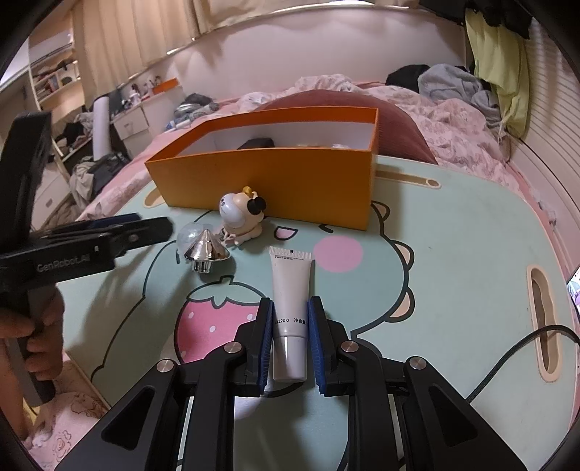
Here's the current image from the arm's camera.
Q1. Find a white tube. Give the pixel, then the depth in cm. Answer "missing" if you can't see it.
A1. (x=291, y=308), 11.2cm

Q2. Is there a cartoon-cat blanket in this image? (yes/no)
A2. No.

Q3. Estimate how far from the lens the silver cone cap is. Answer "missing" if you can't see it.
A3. Around 15.4cm.

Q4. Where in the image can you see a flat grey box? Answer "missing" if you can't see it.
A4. missing

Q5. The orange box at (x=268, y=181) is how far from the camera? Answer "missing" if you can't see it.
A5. Around 16.7cm.

